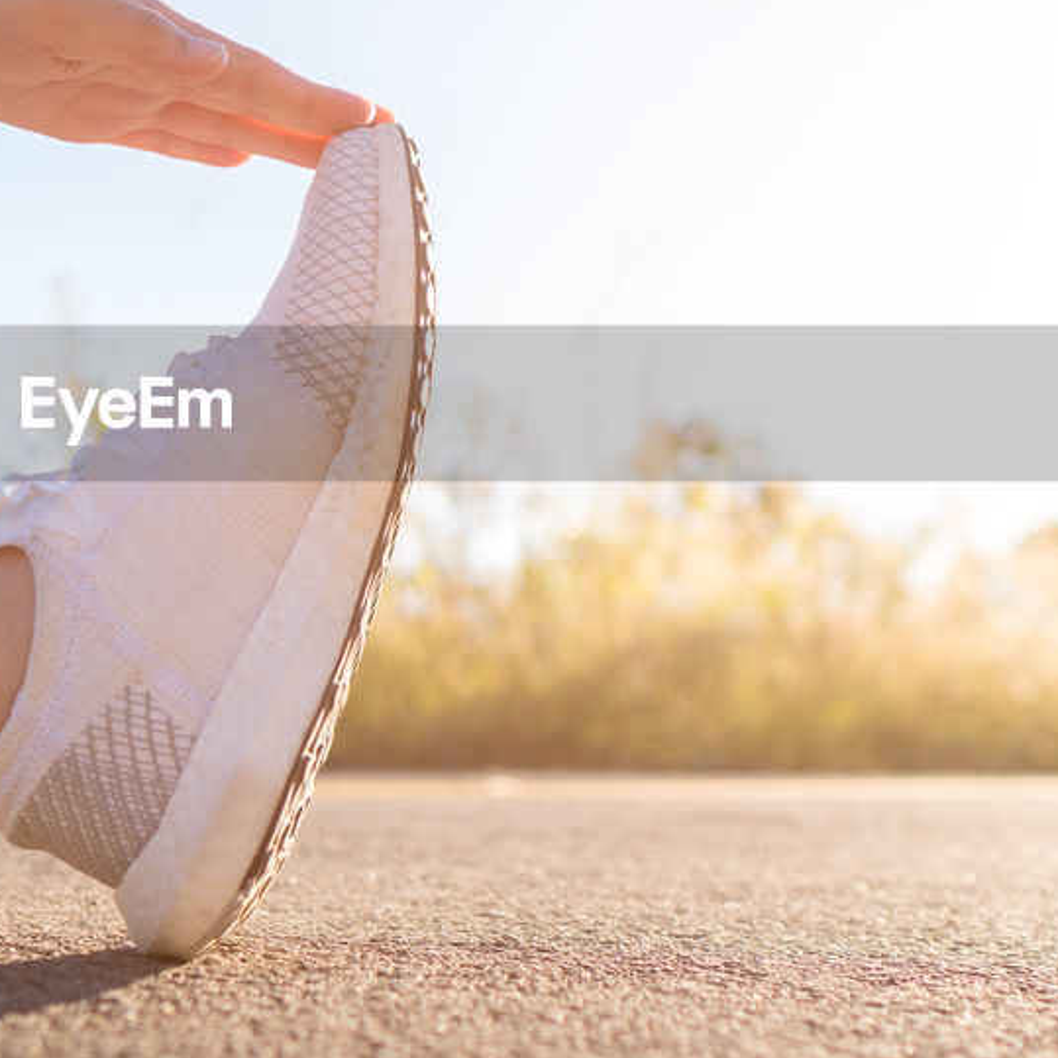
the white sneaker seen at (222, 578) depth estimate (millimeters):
605
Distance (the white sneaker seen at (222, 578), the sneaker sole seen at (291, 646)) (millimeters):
32
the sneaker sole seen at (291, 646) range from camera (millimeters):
591
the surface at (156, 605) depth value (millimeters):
590
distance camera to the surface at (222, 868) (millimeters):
558
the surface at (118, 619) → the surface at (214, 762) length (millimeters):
52
